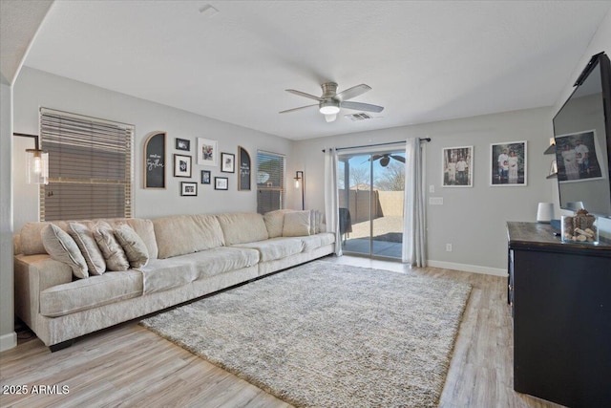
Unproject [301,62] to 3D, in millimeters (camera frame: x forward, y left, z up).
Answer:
(2689, 40, 1324)

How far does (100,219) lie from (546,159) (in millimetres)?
5867

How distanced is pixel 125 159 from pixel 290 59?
248 centimetres

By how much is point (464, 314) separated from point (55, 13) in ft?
13.9

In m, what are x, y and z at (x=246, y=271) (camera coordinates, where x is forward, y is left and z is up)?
(3.85, 0.79, -0.91)

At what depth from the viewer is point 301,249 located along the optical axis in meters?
4.79

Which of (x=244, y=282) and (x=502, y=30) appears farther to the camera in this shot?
(x=244, y=282)

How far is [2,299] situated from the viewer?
7.38 ft

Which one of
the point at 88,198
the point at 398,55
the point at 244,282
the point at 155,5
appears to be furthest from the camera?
the point at 244,282

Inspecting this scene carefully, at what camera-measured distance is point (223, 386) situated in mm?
1822

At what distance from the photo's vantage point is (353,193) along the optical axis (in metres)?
5.89

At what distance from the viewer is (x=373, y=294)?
344 cm

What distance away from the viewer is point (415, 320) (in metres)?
2.73

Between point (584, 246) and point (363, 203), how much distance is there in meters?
4.19

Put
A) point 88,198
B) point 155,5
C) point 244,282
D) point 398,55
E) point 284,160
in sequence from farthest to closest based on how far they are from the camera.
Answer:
point 284,160 > point 244,282 > point 88,198 > point 398,55 > point 155,5

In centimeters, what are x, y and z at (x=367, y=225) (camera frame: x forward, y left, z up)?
(574, -123, -42)

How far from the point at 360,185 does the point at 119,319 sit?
4.49 m

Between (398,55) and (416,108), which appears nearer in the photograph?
(398,55)

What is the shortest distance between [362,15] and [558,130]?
1.88 meters

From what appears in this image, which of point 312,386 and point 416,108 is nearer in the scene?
point 312,386

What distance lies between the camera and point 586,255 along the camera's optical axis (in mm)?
1601

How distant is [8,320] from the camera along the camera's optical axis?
2.26m

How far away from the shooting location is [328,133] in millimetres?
5777
